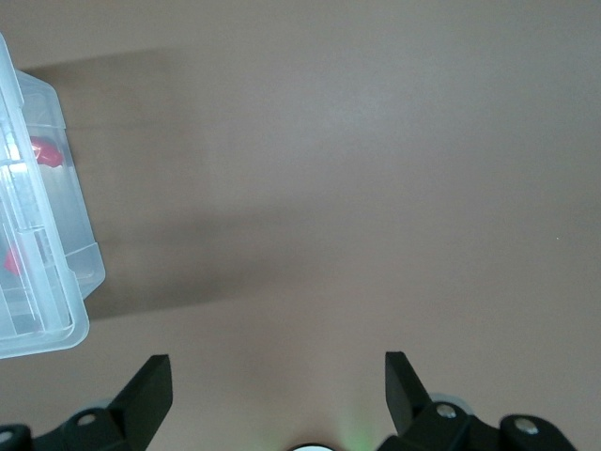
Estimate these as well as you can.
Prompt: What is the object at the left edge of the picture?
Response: a clear plastic container

Prompt: Which is at less depth: the box @ (47,283) or the spot at pixel (256,69)?
Response: The box @ (47,283)

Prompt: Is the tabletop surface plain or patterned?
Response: plain

Prompt: does the camera sit more than 20 cm from the spot at pixel (360,181)
Write 1 for yes and 0 for no.
Response: 1

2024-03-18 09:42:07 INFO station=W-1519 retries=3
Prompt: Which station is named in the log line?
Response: The log line names station W-1519.

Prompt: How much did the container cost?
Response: The photo doesn't show what it cost, so I can't tell.

Prompt: Can you tell how far the spot at pixel (347,264) is from the camera, in centimeters?
Response: About 62.0 cm

